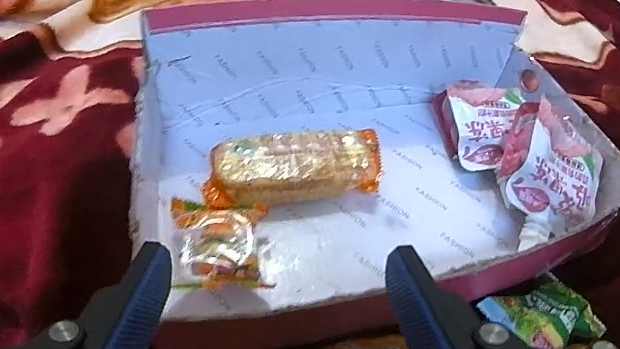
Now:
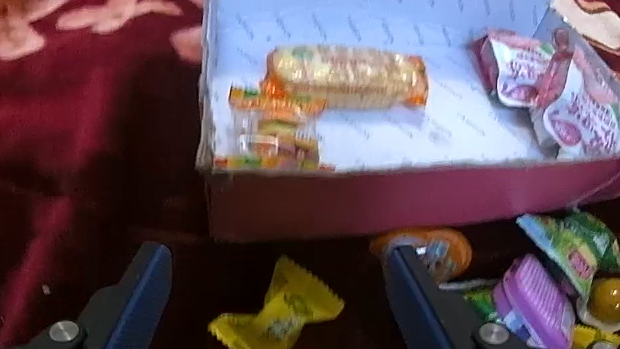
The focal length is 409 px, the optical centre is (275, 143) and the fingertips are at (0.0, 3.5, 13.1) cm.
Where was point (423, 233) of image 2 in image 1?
[370, 341]
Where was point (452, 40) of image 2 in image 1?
[412, 97]
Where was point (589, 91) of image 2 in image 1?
[558, 148]
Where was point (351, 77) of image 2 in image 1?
[295, 172]
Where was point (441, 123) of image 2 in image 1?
[397, 204]
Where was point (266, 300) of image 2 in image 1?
out of view
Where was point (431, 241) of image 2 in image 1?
[380, 348]
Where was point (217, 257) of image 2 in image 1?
out of view
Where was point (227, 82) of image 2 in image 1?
[170, 189]
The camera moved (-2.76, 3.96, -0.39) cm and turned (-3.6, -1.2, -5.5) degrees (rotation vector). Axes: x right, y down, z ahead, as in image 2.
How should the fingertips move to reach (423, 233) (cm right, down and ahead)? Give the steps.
Same point in image 1: (370, 341)
Lens distortion: too large to triangulate
Depth by eye ≈ 16.8 cm
Right of the camera ≈ 6.5 cm
Down from the camera ≈ 3.9 cm
Offset = (right, down, depth) − fingertips = (6.5, 3.9, 16.8) − (0.0, 3.5, 13.1) = (6.5, 0.4, 3.7) cm
Between the fingers? no
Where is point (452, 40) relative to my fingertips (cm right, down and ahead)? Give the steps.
Same point in image 1: (412, 97)
Lens distortion: too large to triangulate
Depth by eye ≈ 30.3 cm
Right of the camera ≈ 14.4 cm
Down from the camera ≈ -8.4 cm
Offset = (right, down, depth) − fingertips = (14.4, -8.4, 30.3) − (0.0, 3.5, 13.1) = (14.4, -11.9, 17.2) cm
Between the fingers? no
